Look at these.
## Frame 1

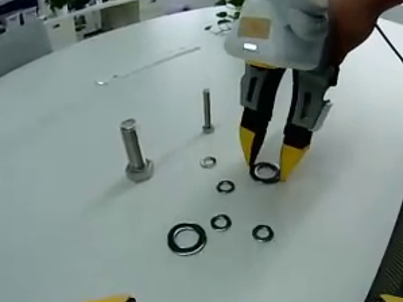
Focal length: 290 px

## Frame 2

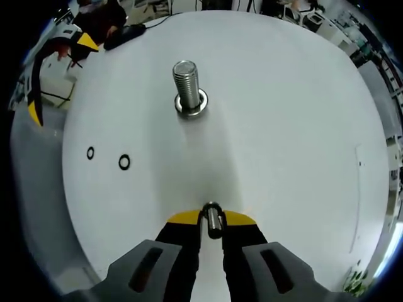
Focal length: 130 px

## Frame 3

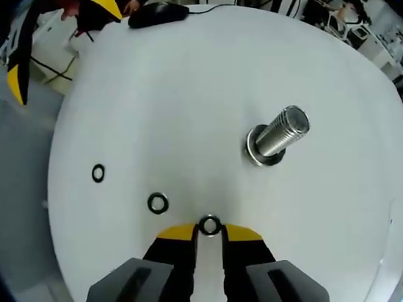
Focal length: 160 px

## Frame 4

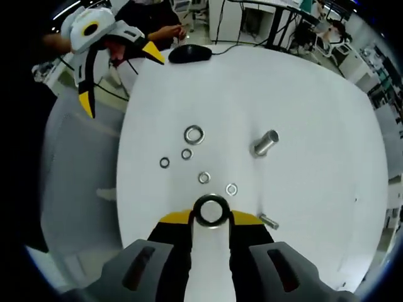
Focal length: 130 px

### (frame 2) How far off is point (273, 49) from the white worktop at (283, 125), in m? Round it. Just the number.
0.17

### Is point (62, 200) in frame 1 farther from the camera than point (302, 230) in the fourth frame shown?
yep

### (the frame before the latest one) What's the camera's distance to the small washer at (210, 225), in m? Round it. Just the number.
0.12

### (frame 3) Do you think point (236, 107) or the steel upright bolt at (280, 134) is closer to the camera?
steel upright bolt at (280, 134)

